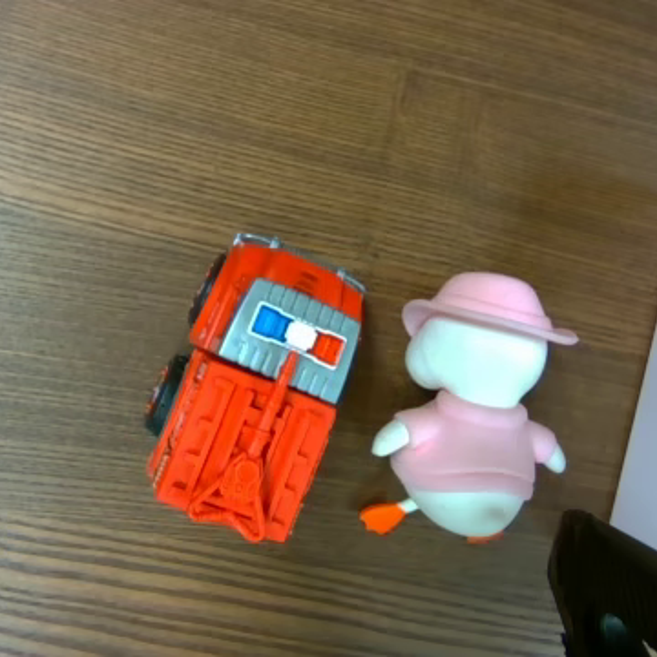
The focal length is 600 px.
If the pink toy at [466, 446] were pushed sideways toward the image's nearest edge, would it go right or left?
=> right
If the photo were rotated a quarter turn counterclockwise, would the pink toy at [466, 446] end up nearer the top or bottom?
=> top
